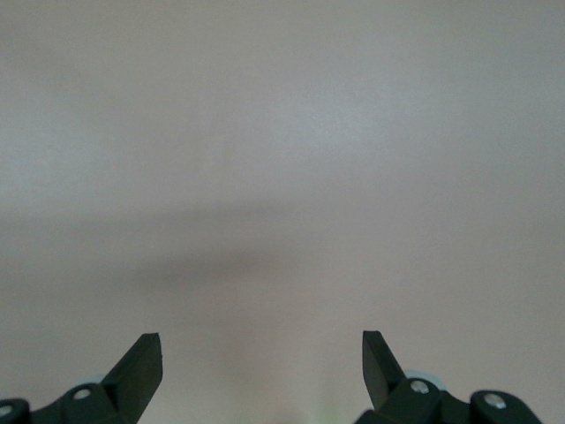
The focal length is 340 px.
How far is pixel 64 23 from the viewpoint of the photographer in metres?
0.58

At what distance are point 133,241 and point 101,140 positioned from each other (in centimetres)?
19.3

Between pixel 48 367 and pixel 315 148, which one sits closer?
pixel 315 148

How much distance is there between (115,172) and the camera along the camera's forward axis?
0.62 meters

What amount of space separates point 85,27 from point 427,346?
0.86 metres

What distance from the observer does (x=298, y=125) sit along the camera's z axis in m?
0.61

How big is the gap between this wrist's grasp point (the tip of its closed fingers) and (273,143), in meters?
0.49

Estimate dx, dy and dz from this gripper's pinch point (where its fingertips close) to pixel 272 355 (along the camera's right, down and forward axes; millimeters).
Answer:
(-14, 223, 515)

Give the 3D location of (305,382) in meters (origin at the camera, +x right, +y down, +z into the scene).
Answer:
(0.041, 0.343, 0.688)

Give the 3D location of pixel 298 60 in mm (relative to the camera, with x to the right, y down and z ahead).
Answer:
(24, -263, 585)

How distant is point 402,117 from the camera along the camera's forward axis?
60.0 centimetres

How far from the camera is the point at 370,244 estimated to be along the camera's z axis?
0.64m

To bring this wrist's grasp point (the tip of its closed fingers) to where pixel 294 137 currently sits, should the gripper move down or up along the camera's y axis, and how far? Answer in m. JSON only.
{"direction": "up", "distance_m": 0.196}

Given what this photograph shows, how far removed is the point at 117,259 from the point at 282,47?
0.49 meters

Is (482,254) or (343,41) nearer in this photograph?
(343,41)

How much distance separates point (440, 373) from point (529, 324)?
0.20m

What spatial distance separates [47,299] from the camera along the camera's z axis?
0.66m

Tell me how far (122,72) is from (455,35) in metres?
0.58

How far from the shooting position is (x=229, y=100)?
60.1 cm

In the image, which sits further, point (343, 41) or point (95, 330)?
point (95, 330)

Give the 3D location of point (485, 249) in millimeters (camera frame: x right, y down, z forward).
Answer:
(377, 68, 638)

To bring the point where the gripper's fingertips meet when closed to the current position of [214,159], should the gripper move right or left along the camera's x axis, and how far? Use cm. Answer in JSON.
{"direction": "left", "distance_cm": 11.8}

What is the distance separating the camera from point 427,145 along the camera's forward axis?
0.61 metres

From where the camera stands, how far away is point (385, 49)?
22.81 inches

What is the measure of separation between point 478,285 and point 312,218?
344 millimetres
